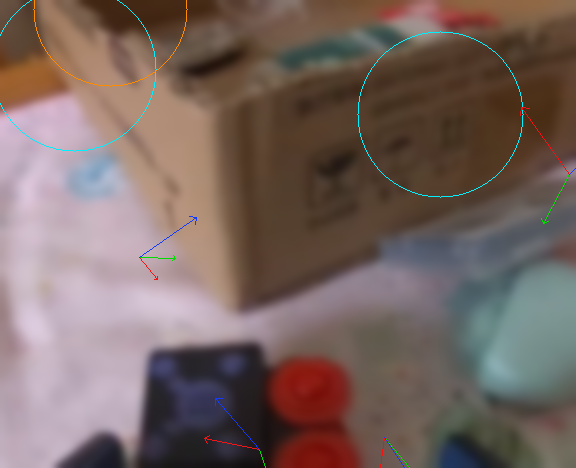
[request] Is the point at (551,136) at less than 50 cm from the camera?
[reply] Yes
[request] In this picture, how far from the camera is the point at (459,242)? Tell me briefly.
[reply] It's 17.3 cm away.
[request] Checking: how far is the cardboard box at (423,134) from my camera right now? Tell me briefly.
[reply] Approximately 19.3 cm.
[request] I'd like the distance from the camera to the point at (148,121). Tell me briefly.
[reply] About 18.8 cm from the camera.
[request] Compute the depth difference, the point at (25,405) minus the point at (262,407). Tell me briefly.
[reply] Close to 3.7 cm.
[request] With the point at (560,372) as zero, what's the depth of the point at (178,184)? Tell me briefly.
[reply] It's 2.8 cm farther away.
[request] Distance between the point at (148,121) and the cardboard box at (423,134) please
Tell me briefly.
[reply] I'd say 8.8 cm.
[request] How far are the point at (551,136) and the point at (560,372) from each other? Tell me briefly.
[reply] Roughly 12.0 cm.
